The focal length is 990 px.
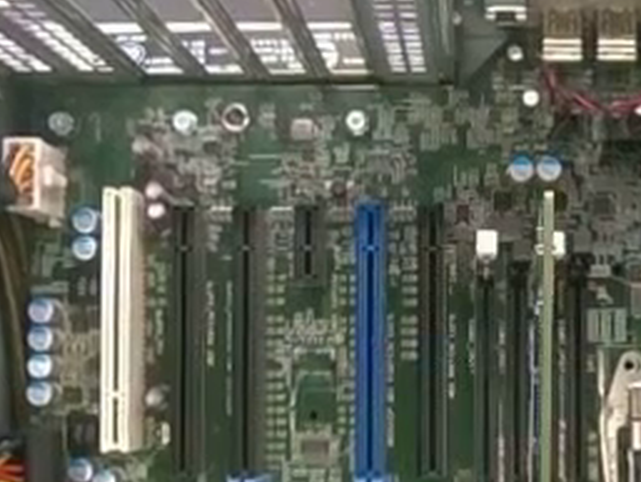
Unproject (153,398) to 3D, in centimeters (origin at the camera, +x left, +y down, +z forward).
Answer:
(5.4, 5.2, 33.1)

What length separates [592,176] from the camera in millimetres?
328

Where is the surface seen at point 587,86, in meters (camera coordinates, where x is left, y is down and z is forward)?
(-0.090, -0.053, 0.330)

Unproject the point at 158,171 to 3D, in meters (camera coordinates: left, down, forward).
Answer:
(0.053, -0.023, 0.350)

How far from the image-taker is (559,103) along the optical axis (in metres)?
0.330

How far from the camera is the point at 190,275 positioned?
0.336 meters

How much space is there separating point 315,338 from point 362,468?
0.047m

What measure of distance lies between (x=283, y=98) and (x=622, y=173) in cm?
11.8

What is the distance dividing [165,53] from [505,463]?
6.67 inches

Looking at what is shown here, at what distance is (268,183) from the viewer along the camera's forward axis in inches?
13.56

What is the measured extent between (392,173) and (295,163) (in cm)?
3.3

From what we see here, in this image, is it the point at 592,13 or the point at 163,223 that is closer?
the point at 592,13

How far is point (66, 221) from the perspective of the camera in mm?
353

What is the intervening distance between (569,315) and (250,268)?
0.350ft

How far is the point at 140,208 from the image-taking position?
1.128 feet

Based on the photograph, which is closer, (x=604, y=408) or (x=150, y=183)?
(x=604, y=408)

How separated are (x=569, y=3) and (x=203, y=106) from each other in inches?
5.02

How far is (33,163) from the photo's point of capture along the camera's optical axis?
332mm

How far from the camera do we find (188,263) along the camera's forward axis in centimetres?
33.7

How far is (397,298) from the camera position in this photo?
0.332 meters
